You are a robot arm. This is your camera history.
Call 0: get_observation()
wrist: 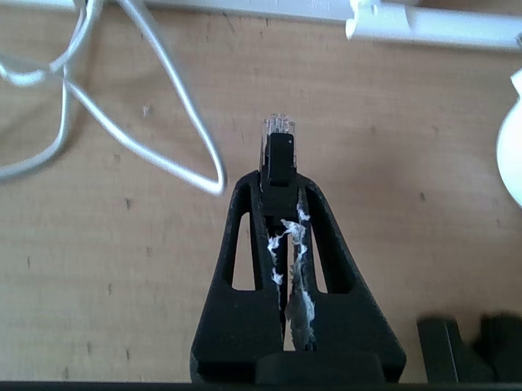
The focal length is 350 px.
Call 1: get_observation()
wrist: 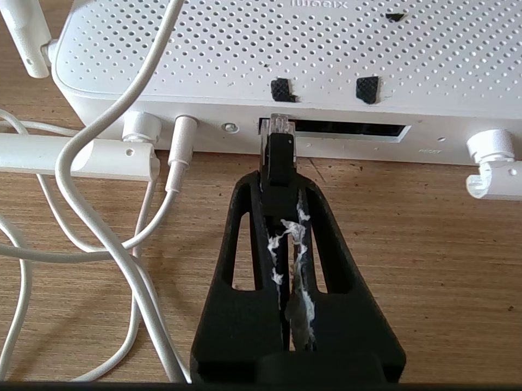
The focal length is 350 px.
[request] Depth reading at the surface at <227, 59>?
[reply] 12.7 centimetres.
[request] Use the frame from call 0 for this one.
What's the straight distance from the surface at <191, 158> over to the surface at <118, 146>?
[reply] 3.1 centimetres.
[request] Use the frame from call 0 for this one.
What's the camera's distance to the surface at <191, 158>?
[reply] 15.0 centimetres.
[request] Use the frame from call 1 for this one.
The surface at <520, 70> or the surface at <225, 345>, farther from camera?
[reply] The surface at <520, 70>.
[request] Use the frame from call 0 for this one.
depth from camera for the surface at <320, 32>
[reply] 17.5 centimetres.
